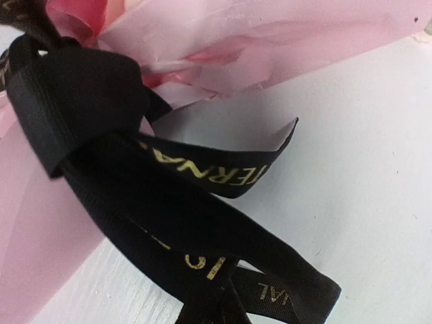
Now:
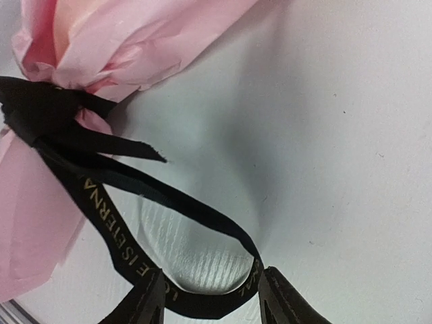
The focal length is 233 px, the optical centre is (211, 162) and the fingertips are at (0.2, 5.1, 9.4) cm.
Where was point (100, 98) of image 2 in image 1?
[158, 97]
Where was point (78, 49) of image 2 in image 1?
[155, 13]
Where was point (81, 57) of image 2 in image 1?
[152, 28]
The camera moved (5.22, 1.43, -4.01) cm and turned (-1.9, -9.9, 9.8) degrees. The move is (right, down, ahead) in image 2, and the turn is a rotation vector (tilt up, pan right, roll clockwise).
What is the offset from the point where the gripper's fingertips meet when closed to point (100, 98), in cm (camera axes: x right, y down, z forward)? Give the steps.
In image 1: (158, 97)
Lens distortion: too large to triangulate
Depth: about 12.4 cm
Right of the camera: about -6.6 cm
Down from the camera: about -3.8 cm
Offset = (right, down, depth) - fingertips = (-6.6, -3.8, 12.4) - (0.2, 5.1, 9.4) = (-6.8, -8.9, 3.0) cm
Between the fingers? no
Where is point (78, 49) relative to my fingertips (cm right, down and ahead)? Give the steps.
In image 1: (155, 13)
Lens distortion: too large to triangulate
Depth: about 9.9 cm
Right of the camera: about -7.0 cm
Down from the camera: about -5.9 cm
Offset = (right, down, depth) - fingertips = (-7.0, -5.9, 9.9) - (0.2, 5.1, 9.4) = (-7.2, -11.0, 0.5) cm
Between the fingers? no
